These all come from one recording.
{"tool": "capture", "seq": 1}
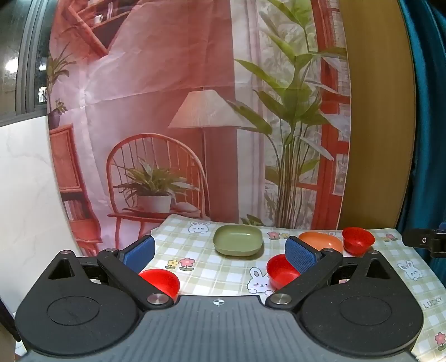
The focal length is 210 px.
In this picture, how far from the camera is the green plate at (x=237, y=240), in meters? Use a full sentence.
In camera coordinates, the green plate at (x=237, y=240) has a depth of 0.639 m.

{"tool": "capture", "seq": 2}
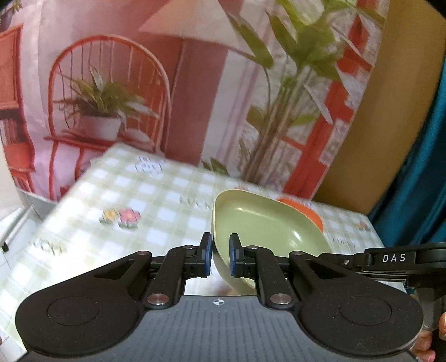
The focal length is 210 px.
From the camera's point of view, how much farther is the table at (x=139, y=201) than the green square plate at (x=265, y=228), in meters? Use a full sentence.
Taking the green square plate at (x=265, y=228) as the reference, the table at (x=139, y=201) is farther away by 0.208 m.

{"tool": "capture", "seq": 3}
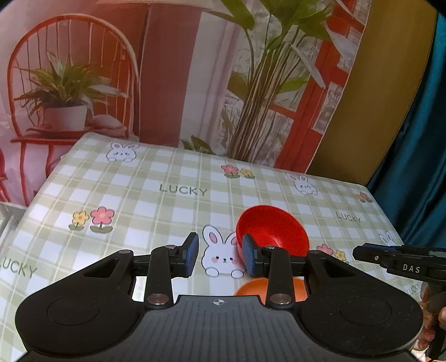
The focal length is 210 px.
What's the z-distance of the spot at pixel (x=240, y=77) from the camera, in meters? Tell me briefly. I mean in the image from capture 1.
The spot at pixel (x=240, y=77) sits 0.573 m from the camera.

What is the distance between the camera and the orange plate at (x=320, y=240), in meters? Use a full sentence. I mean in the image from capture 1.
The distance between the lens and the orange plate at (x=320, y=240) is 0.592 m.

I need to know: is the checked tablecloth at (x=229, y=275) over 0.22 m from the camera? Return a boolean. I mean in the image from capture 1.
True

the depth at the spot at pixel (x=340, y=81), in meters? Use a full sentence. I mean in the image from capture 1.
The image puts the spot at pixel (x=340, y=81) at a depth of 0.524 m.

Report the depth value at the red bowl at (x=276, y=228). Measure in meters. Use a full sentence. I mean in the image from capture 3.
The z-distance from the camera to the red bowl at (x=276, y=228) is 0.337 m.

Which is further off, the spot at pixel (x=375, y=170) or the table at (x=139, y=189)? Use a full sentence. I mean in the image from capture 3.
In terms of distance to the camera, between the spot at pixel (x=375, y=170) and the table at (x=139, y=189) the larger belongs to the spot at pixel (x=375, y=170).

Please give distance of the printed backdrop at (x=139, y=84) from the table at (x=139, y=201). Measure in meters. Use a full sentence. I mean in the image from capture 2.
The straight-line distance between the printed backdrop at (x=139, y=84) and the table at (x=139, y=201) is 0.305 m.

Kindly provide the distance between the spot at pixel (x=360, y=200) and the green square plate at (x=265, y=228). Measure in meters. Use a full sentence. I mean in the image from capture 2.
The estimated distance from the green square plate at (x=265, y=228) to the spot at pixel (x=360, y=200) is 0.657 m.

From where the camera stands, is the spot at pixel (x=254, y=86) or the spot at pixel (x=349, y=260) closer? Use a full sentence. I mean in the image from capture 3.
Looking at the spot at pixel (x=254, y=86) and the spot at pixel (x=349, y=260), what sits nearer the lens is the spot at pixel (x=349, y=260).

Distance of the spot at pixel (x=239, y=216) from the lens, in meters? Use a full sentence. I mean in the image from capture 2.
The distance from the camera to the spot at pixel (x=239, y=216) is 0.215 m.

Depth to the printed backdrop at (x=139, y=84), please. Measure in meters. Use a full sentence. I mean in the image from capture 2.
The printed backdrop at (x=139, y=84) is at a depth of 0.468 m.

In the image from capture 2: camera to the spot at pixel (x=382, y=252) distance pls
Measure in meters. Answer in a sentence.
The distance from the camera to the spot at pixel (x=382, y=252) comes out to 0.128 m.

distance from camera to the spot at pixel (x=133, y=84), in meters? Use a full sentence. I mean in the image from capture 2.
The range from the camera to the spot at pixel (x=133, y=84) is 0.467 m.

